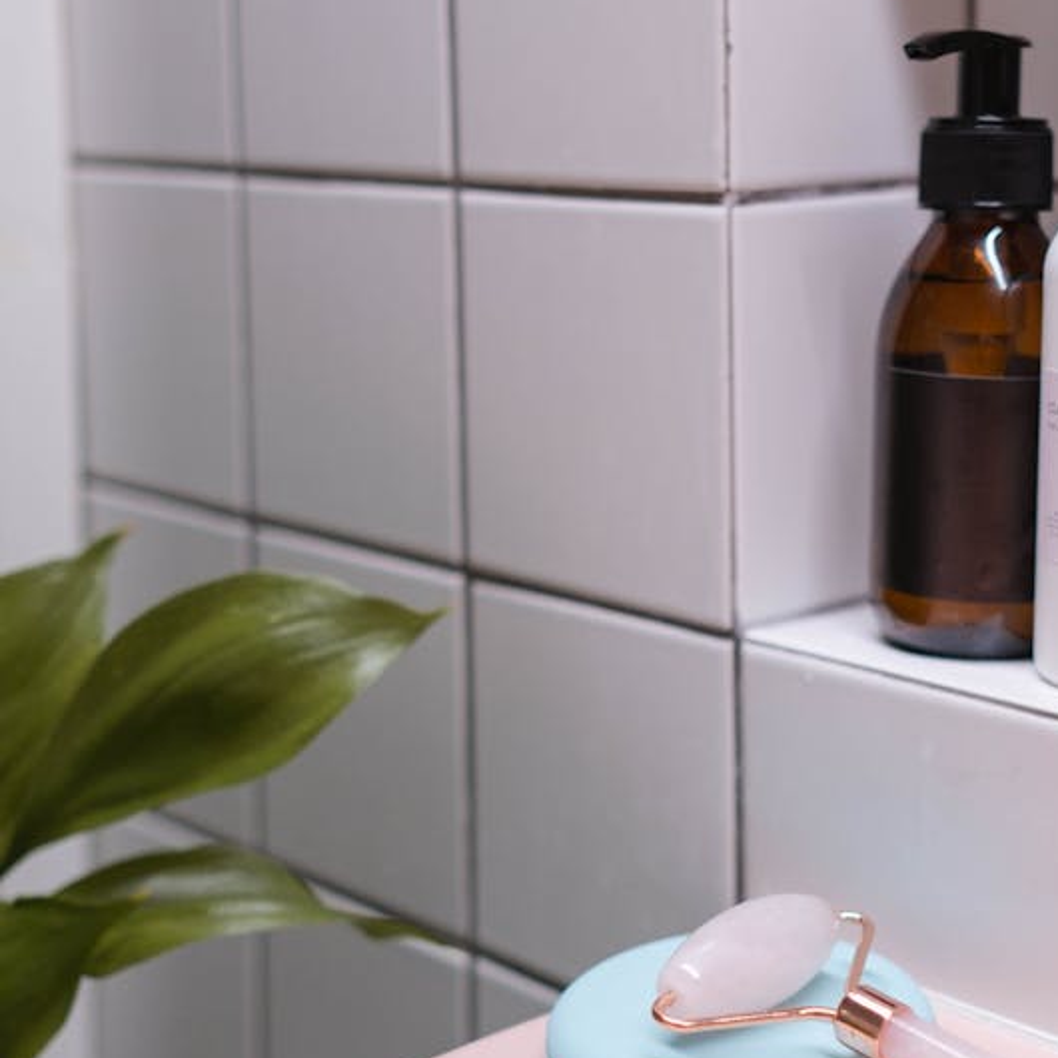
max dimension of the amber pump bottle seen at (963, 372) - 149 millimeters
